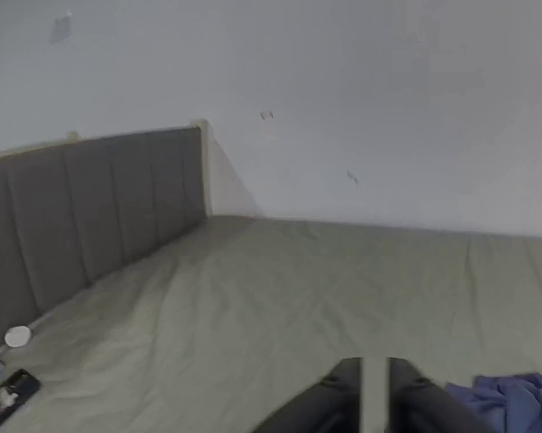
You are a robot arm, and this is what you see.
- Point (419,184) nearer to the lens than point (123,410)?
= no
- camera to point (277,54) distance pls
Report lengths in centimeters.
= 113.0
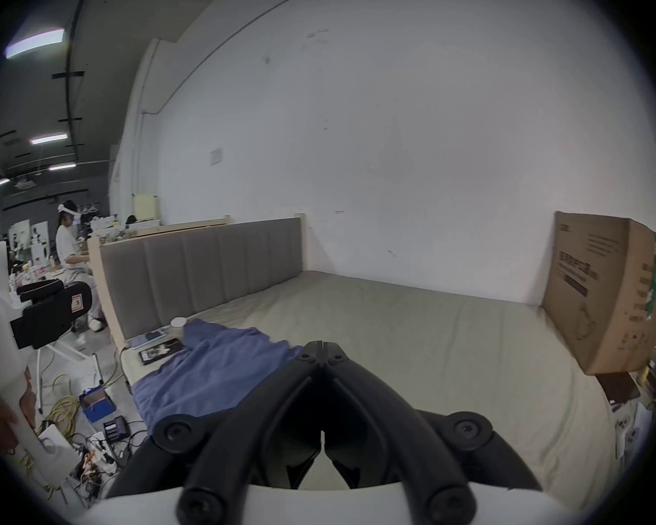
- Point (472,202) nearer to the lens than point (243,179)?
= yes
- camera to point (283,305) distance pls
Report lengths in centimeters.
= 88.8
